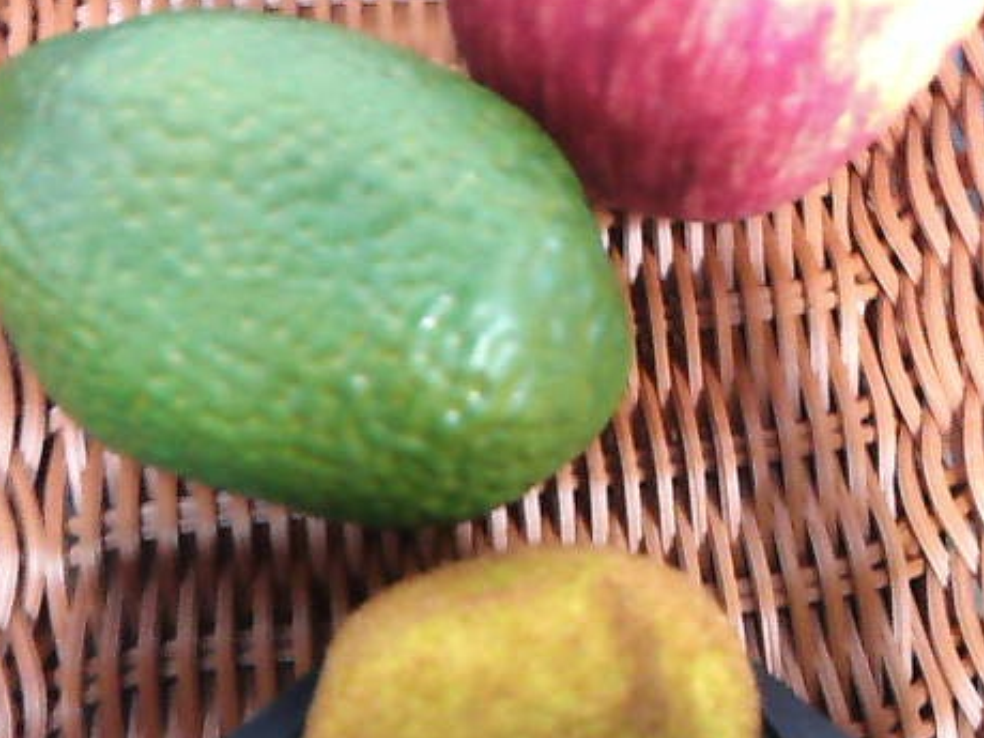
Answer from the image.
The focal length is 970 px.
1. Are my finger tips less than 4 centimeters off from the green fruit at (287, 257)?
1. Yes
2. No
2. No
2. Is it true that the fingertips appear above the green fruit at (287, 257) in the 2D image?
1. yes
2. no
2. no
